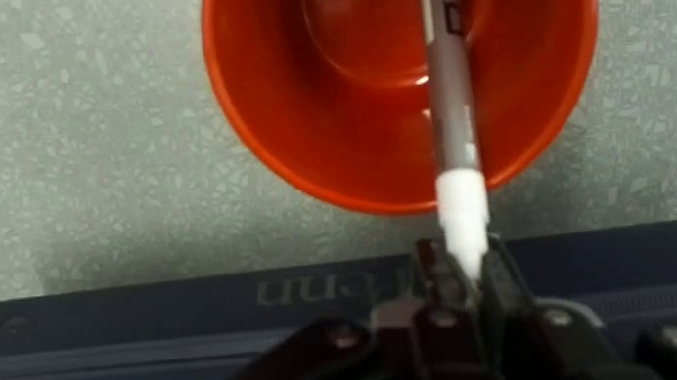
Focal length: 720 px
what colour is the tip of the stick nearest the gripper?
White
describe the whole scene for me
A wrist camera looks down at a round, open container on a speckled tabletop. The gripper's dark fingers at the bottom are around the end of a pen-like stick that reaches over the container. A dark band with faint lettering runs across the lower part of the view.
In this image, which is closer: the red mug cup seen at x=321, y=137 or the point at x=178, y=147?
the red mug cup seen at x=321, y=137
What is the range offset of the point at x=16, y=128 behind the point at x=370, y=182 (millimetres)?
73 mm
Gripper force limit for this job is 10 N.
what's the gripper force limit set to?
10 N
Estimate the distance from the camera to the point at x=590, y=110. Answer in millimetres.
254 mm
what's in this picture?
A gripper holds a marker-like stick over a round container on a speckled surface, with a dark strip along the bottom.
